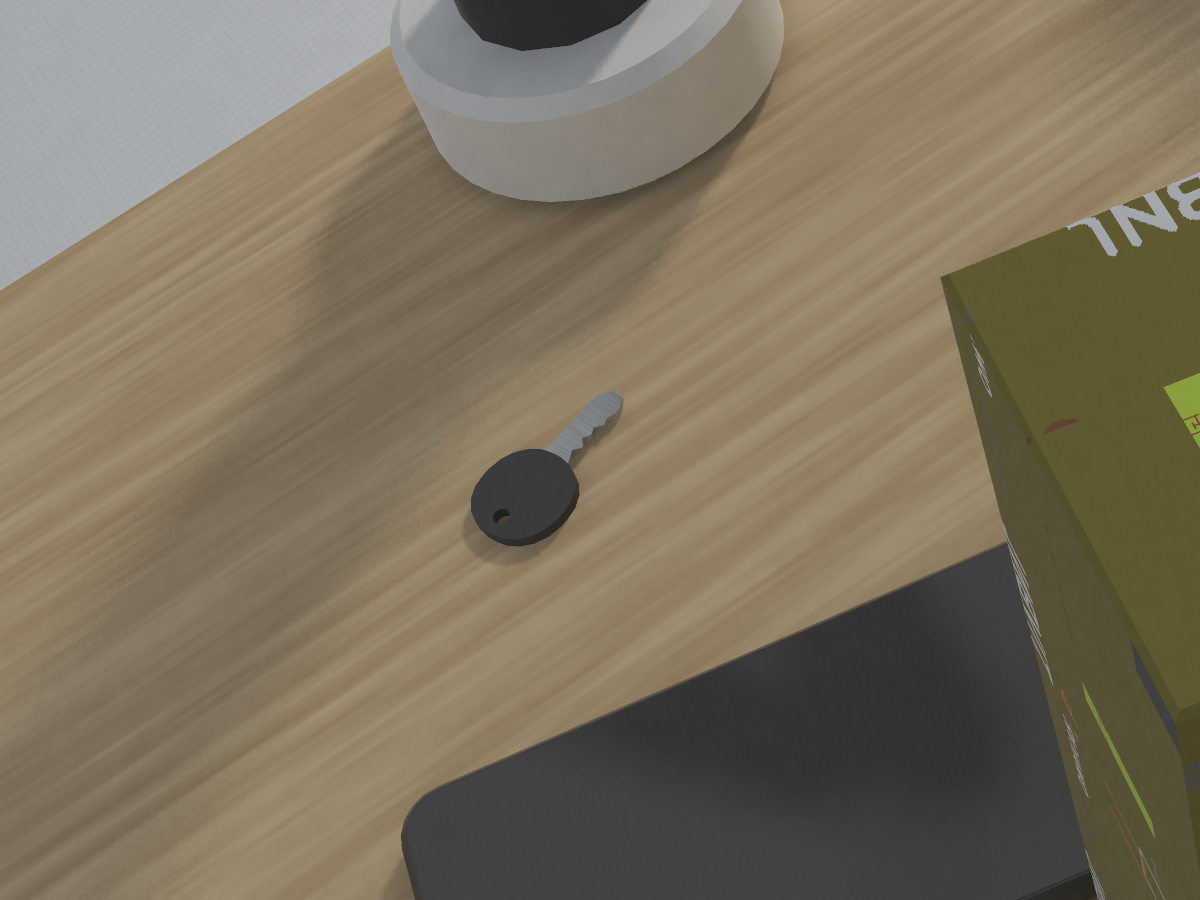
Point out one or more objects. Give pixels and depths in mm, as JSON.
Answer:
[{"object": "key", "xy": [539, 481], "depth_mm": 450}]

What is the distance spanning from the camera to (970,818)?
367 mm

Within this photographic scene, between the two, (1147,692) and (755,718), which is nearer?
(1147,692)

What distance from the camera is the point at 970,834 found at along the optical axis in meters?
0.365

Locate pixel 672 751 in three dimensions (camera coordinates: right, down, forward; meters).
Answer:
(0.014, 0.057, 0.393)

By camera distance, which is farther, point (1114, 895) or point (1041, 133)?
point (1041, 133)

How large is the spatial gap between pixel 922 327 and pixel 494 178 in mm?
117

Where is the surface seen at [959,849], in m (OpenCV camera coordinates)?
(0.063, 0.070, 0.364)

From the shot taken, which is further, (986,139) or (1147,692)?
(986,139)

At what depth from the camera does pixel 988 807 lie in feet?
1.205

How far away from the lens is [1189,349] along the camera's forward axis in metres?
0.209

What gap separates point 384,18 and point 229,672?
5.353ft

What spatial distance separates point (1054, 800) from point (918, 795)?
0.079ft

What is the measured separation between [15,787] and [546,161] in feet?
0.610

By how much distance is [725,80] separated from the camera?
48.7 centimetres

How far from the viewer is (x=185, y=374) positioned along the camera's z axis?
508mm

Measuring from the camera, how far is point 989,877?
0.359m

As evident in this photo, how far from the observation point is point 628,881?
38.0 centimetres
